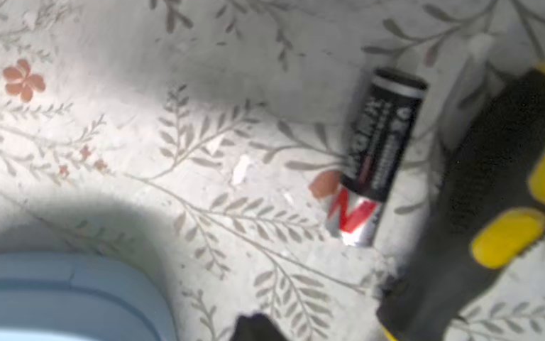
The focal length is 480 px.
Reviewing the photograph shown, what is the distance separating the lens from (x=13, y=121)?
15.0 cm

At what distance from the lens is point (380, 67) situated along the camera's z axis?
0.161 metres

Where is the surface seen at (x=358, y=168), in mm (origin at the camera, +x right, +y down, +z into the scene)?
(22, -2, 159)

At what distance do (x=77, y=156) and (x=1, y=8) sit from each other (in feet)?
0.179

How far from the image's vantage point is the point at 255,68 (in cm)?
15.6

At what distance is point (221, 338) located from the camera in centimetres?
18.7

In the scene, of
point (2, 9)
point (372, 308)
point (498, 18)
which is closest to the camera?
point (2, 9)

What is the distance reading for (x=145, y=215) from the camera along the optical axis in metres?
0.168

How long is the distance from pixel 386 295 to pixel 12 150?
13.2 cm

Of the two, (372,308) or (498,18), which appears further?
(372,308)

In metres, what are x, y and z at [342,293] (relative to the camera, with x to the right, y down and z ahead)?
(0.019, 0.036, 0.185)

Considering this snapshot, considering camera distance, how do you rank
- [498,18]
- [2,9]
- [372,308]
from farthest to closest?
[372,308]
[498,18]
[2,9]

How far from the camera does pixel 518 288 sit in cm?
19.0

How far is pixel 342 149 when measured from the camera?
168 mm

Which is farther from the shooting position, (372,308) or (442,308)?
(372,308)

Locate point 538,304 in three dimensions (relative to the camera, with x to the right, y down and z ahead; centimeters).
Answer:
(7.4, 3.4, 19.3)

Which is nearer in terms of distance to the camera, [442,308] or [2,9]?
[2,9]

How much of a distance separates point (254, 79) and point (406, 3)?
0.047 m

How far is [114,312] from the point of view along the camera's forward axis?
0.144m

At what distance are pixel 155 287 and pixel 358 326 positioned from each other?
6.8cm

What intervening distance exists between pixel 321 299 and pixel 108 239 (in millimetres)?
73

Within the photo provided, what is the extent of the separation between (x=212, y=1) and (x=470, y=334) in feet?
0.420

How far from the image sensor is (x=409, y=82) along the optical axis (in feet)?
0.493
